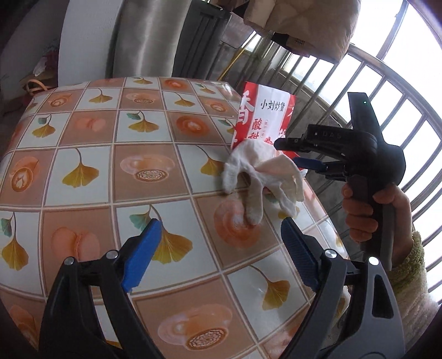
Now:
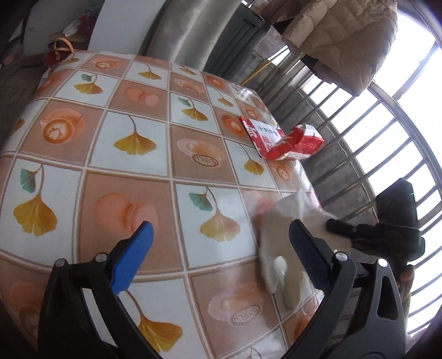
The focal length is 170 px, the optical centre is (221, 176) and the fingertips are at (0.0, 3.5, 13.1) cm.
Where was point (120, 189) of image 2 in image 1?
[68, 222]
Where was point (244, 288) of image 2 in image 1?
[201, 311]
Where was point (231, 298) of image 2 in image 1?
[184, 321]
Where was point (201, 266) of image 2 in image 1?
[146, 290]
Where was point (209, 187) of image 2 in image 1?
[153, 204]
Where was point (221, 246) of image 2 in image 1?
[167, 267]
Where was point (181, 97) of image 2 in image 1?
[130, 113]
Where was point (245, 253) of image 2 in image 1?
[200, 272]
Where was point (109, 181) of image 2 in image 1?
[59, 217]
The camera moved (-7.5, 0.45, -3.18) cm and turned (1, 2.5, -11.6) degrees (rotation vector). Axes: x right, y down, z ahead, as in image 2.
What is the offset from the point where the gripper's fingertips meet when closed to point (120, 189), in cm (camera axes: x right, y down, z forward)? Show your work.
In image 1: (68, 222)
Lens distortion: too large to triangulate
Estimated depth ~ 14.0 cm
Right of the camera ~ -9.5 cm
Down from the camera ~ 1.2 cm
From the fingertips = (right, down, depth) - fingertips = (-9.5, 1.2, 14.0) - (0.0, 3.5, 13.1) = (-9.5, -2.3, 0.9) cm
Between the fingers? no
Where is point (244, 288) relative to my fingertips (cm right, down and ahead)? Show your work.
In image 1: (201, 311)
Lens distortion: too large to triangulate
Estimated depth ~ 15.1 cm
Right of the camera ~ 2.4 cm
Down from the camera ~ 12.0 cm
From the fingertips = (right, down, depth) - fingertips = (2.4, 12.0, 15.1) - (0.0, 3.5, 13.1) = (2.4, 8.5, 2.0) cm
Between the fingers? no
